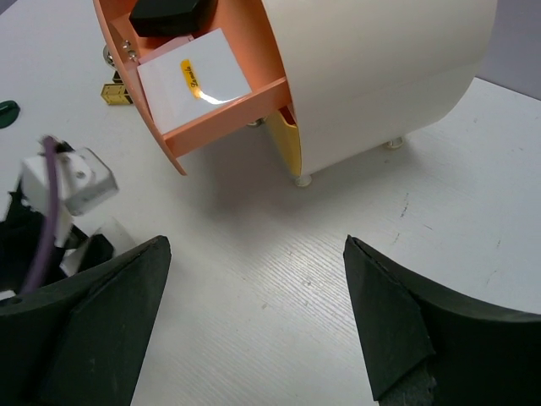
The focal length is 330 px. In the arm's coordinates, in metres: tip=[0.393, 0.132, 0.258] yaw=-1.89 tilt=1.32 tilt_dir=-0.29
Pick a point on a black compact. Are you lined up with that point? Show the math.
Black compact: at (168, 15)
Going straight down, the gripper lands at: (290, 314)
Gap right in the image ≈ -0.084 m
Gap up in the image ≈ 0.211 m
Image right, in the arm's axes = (cos(yaw), sin(yaw)) = (cos(-1.89), sin(-1.89)) = (-0.314, -0.949)
Image up, in the arm's axes = (-sin(yaw), cos(yaw)) = (0.949, -0.314)
Move = gap right × image right + gap up × image up = -0.084 × (-0.314, -0.949) + 0.211 × (0.949, -0.314) = (0.227, 0.013) m
Goal = tip + move = (0.393, 0.132) + (0.227, 0.013) = (0.620, 0.145) m
Distance to move = √(0.227² + 0.013²) = 0.227 m
Lined up (within 0.02 m)? 0.227 ≥ 0.02, so no
